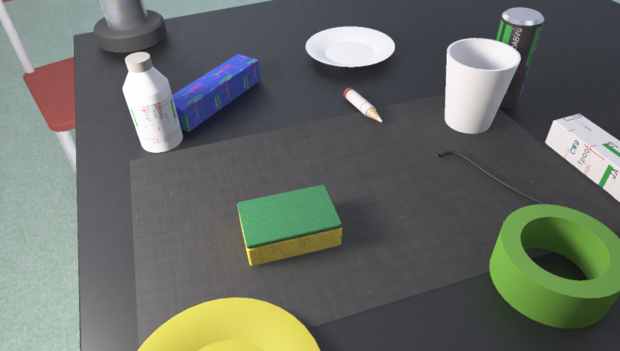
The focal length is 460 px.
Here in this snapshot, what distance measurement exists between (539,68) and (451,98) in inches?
10.12

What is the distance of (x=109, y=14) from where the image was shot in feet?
2.76

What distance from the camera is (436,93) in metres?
0.72

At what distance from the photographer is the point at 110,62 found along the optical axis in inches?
32.92

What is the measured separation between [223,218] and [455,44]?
1.255ft

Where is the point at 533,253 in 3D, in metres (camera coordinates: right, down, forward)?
(0.234, 0.082, 0.484)

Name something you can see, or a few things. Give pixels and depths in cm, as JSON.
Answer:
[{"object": "plate", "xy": [350, 46], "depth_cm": 84.7}, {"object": "marker", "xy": [361, 104], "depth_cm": 67.9}, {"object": "cup", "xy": [477, 85], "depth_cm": 58.3}, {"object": "box", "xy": [215, 90], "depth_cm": 68.3}]

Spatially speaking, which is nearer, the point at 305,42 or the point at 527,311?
the point at 527,311

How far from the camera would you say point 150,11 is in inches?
36.21

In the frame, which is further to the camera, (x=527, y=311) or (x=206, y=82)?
(x=206, y=82)

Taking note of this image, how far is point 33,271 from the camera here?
1505mm

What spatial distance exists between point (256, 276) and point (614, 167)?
16.67 inches

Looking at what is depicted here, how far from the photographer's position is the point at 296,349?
0.40m

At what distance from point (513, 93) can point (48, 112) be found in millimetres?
1284

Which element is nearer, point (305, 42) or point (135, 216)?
point (135, 216)

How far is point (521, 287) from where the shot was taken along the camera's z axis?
1.367ft

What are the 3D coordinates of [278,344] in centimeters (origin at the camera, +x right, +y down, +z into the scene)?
(-2.8, 14.9, 40.6)

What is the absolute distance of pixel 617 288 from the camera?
1.291 feet
